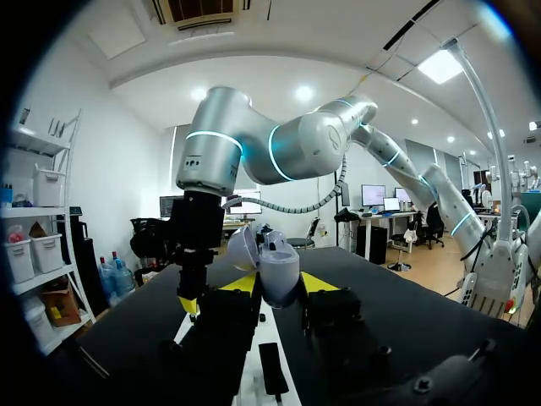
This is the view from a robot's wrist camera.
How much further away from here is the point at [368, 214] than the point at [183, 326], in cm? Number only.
205
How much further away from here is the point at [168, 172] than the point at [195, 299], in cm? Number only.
246
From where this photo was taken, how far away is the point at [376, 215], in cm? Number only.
225
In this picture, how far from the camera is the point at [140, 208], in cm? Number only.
209
